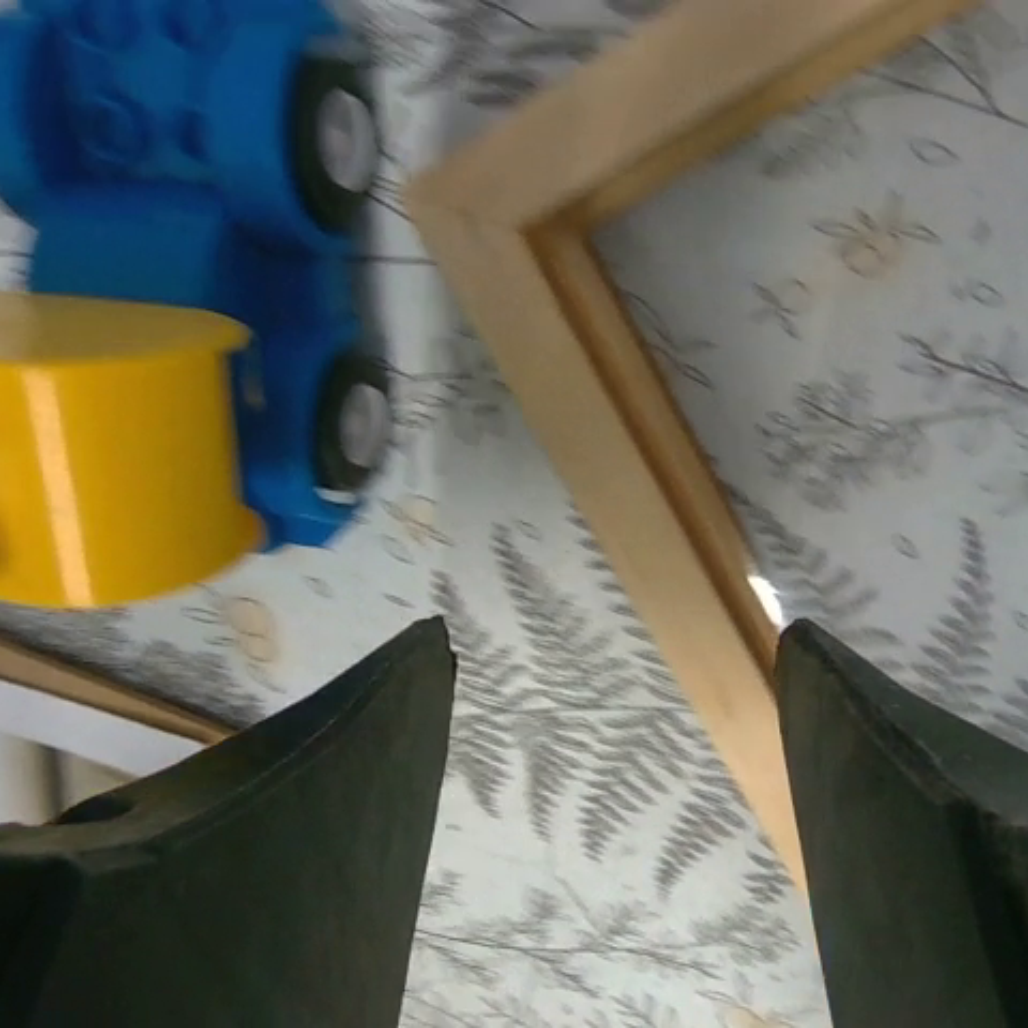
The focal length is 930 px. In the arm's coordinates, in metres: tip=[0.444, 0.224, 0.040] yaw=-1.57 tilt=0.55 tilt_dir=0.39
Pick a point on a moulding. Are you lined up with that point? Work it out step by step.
Moulding: pixel (641, 472)
Spot straight below the gripper: (630, 602)
Error right in the image ~ 0.002 m
Error up in the image ~ 0.024 m
Image right, in the arm's axes = (cos(yaw), sin(yaw)) = (cos(-1.57), sin(-1.57)) = (0.001, -1.000)
Image up, in the arm's axes = (-sin(yaw), cos(yaw)) = (1.000, 0.001)
Move = error right * image right + error up * image up = 0.002 * (0.001, -1.000) + 0.024 * (1.000, 0.001) = (0.024, -0.002) m
New position = tip + move = (0.444, 0.224) + (0.024, -0.002) = (0.468, 0.222) m
Length of the move = sqrt(0.024**2 + (-0.002)**2) = 0.024 m
Lined up (within 0.02 m)? 0.024 >= 0.02, so no
